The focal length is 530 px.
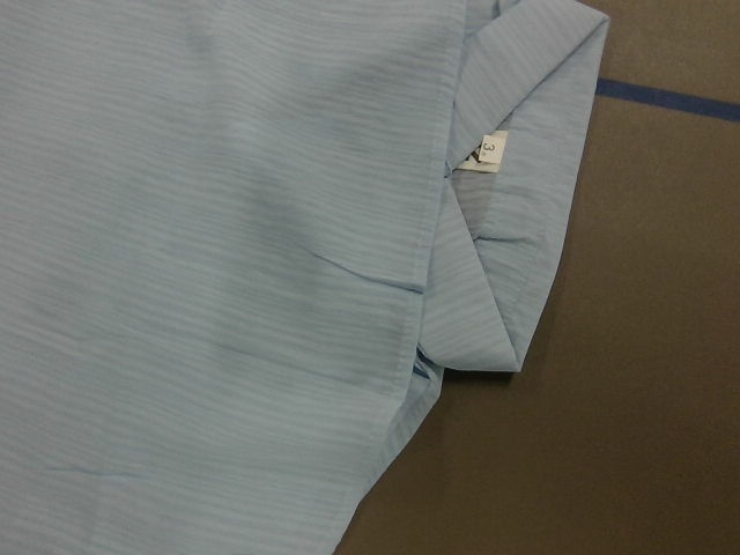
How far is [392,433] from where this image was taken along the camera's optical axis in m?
0.267

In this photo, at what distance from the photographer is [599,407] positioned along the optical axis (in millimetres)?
261

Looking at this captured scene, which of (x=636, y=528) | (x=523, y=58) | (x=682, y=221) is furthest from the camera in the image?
(x=523, y=58)

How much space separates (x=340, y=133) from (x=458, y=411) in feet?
0.543

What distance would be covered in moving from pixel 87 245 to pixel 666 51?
0.342 metres

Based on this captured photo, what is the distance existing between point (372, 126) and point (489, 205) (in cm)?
8.0

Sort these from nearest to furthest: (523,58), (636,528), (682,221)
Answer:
1. (636,528)
2. (682,221)
3. (523,58)

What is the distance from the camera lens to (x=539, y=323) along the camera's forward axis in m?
0.272

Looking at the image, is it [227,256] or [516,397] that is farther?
[227,256]

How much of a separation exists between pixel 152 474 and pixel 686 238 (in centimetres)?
30.0

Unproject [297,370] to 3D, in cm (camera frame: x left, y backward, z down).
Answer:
(3.9, -28.1, 5.0)

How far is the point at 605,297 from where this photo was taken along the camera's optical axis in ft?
0.889

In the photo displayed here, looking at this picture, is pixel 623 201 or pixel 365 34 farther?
pixel 365 34

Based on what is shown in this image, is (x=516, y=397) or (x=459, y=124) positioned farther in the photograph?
(x=459, y=124)

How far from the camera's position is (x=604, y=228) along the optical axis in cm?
27.8

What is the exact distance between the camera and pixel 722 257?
0.268 m

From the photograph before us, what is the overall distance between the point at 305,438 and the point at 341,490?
0.031m

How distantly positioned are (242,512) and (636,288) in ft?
0.750

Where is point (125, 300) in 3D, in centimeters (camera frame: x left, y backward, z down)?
(13.8, -29.9, 1.4)

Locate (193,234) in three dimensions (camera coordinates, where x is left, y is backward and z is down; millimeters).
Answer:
(101, -303, -24)

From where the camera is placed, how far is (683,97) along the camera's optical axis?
28.5cm

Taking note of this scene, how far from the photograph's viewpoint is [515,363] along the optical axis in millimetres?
265

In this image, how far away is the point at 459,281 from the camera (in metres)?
0.280
